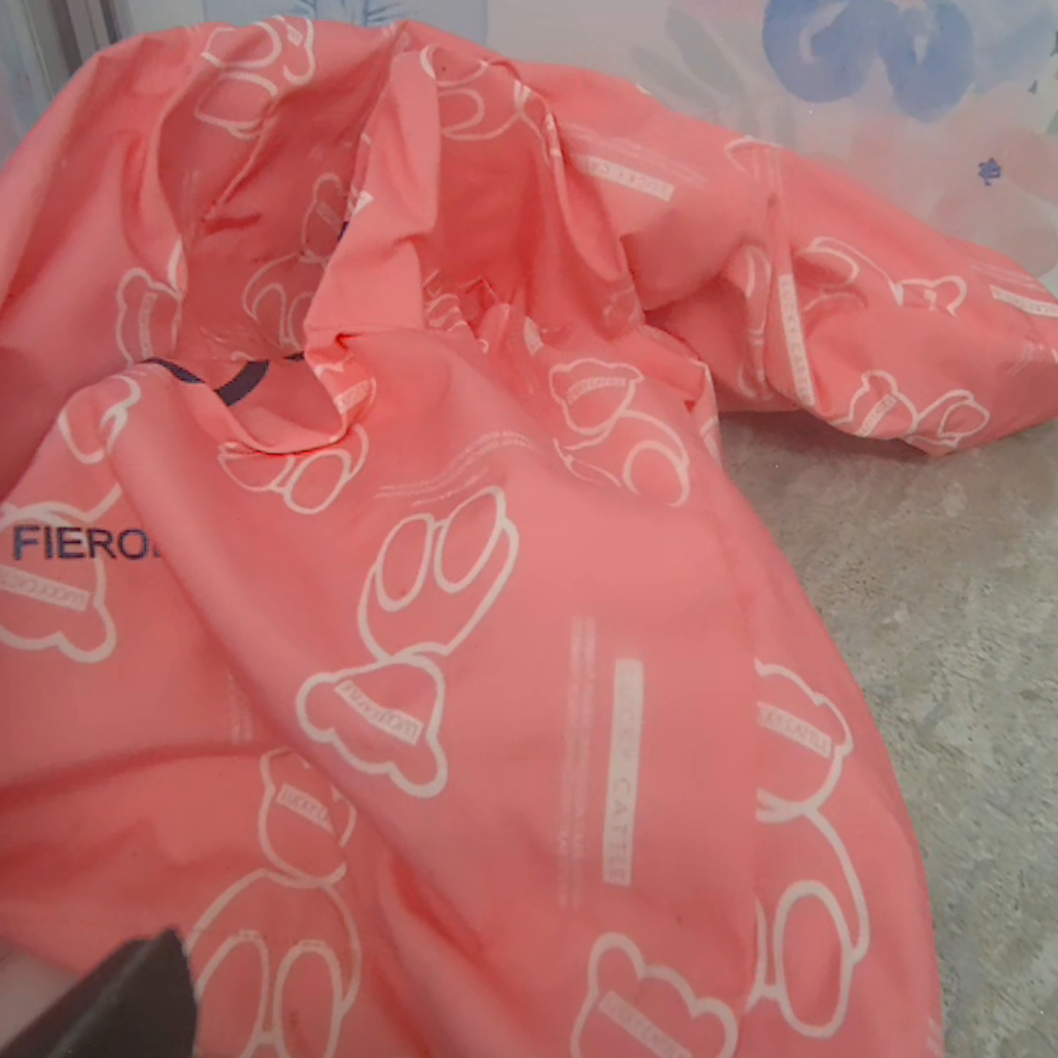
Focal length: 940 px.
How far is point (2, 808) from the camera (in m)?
0.196
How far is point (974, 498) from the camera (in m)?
0.369
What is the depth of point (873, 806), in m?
0.184
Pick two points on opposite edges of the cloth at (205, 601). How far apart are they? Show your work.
Physical size: about 24.2 cm
Edge pixels: (204, 30), (206, 1051)
Size in the image = sqrt((206 - 204)^2 + (1051 - 30)^2) = 1021 px
